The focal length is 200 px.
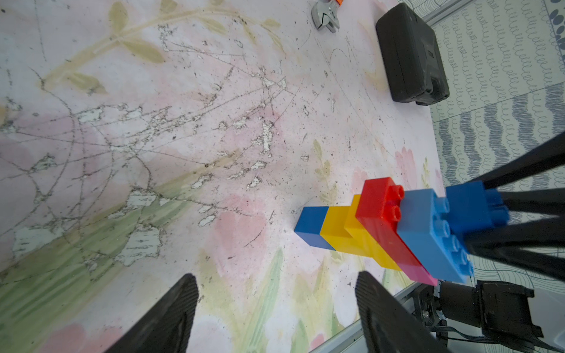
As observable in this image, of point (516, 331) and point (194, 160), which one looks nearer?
point (194, 160)

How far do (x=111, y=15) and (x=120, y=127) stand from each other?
84mm

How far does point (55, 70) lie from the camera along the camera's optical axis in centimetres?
12.5

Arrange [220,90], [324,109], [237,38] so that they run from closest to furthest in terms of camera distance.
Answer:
[220,90] → [237,38] → [324,109]

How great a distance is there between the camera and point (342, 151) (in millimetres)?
316

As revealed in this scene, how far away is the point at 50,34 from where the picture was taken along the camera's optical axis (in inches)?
4.92

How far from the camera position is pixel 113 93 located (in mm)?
143

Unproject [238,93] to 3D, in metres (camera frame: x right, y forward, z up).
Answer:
(-0.047, 0.209, 0.083)

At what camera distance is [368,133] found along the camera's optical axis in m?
0.375

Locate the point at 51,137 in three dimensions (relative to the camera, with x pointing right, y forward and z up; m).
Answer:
(-0.144, 0.120, 0.023)

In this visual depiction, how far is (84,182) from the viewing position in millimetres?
127

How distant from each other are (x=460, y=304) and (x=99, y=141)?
1.866ft

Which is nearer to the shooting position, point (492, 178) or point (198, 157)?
point (492, 178)

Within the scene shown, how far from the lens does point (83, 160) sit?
12.8cm

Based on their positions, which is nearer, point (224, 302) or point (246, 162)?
point (224, 302)

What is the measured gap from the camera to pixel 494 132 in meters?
0.600

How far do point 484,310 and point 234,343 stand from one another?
416 mm

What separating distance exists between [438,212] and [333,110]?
0.219m

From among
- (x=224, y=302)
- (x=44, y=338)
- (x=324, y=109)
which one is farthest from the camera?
(x=324, y=109)

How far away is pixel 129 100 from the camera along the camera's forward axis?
0.486 ft

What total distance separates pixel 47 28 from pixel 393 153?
0.492 m

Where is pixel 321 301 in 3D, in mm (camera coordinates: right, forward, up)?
(45, 243, -138)

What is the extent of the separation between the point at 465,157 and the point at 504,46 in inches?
12.12
